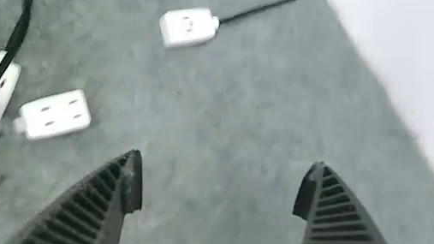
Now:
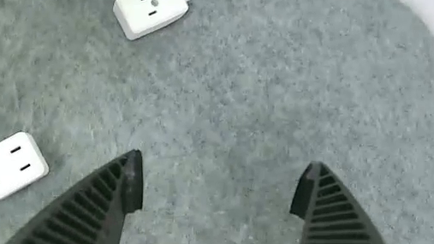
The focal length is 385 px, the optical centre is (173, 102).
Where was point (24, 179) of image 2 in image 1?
[73, 125]
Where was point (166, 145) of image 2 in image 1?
[176, 131]
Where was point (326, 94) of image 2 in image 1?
[302, 125]
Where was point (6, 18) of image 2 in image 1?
[80, 7]
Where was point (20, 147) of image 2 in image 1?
[77, 100]
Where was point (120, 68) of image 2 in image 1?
[154, 66]
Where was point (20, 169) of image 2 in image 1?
[73, 117]
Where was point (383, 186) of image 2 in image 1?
hidden
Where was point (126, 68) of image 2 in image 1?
[158, 67]
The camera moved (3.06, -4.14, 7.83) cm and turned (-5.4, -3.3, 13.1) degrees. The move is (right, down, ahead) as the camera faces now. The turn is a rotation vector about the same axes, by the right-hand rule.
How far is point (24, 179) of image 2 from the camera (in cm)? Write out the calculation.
Same point in image 1: (73, 125)
Lens distortion: small
Without the rotation = (73, 125) rotated by (5.4, 3.3, -13.1) degrees = (100, 108)
Shift in x = 100 − 24 = 76 px
Pixels from centre = 100 − 173 = -73 px
Depth = (focal length × move right − pixels from centre × move ahead) ÷ shift = (385 × 3.06 − (-73) × 7.83) ÷ 76 = (1178.1 − (-571.59)) ÷ 76 = 1749.69 ÷ 76 = 23.0 cm
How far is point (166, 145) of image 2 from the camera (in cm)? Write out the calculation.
Same point in image 1: (176, 131)
Lens distortion: small
Without the rotation = (176, 131) rotated by (5.4, 3.3, -13.1) degrees = (200, 91)
Shift in y = 91 − 145 = -54 px
Pixels from centre = 91 − 102 = -11 px
Depth = (focal length × move down − pixels from centre × move ahead) ÷ shift = (385 × (-4.14) − (-11) × 7.83) ÷ (-54) = (-1593.9 − (-86.13)) ÷ (-54) = -1507.77 ÷ (-54) = 27.9 cm
